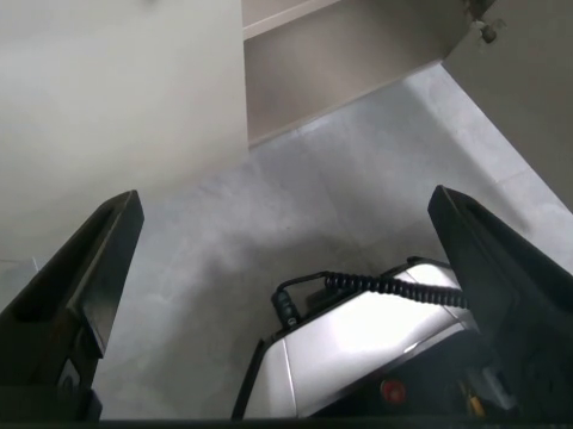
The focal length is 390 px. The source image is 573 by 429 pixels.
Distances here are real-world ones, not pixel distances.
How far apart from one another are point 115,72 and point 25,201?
22.4 centimetres

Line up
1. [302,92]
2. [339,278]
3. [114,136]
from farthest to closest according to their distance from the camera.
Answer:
[302,92] → [339,278] → [114,136]

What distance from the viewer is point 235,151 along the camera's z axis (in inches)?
23.64

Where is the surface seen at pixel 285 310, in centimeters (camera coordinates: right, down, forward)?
(-0.2, 13.1, 53.0)

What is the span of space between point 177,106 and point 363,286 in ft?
1.021

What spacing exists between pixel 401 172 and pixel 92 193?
58.5 cm

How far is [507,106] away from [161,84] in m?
0.548

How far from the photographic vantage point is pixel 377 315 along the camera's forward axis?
50.5 centimetres

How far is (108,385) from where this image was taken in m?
0.679

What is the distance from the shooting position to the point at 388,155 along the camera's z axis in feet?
2.659

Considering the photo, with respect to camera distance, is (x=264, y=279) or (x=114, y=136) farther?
(x=264, y=279)

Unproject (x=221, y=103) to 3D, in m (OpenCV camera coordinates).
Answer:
(-0.073, -0.123, 0.429)

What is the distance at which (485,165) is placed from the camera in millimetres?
844

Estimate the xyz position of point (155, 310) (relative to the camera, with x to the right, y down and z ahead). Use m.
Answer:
(-0.244, 0.179, 0.707)

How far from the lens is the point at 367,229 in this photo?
2.576 ft

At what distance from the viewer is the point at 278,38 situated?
669mm

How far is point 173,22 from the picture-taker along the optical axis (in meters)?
0.273

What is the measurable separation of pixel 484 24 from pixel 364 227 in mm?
385

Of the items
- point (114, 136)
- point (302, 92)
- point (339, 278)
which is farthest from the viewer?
point (302, 92)

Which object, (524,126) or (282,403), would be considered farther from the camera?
(524,126)

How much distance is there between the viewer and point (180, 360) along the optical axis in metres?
0.704

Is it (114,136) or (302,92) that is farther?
(302,92)

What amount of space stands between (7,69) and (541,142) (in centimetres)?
70.9
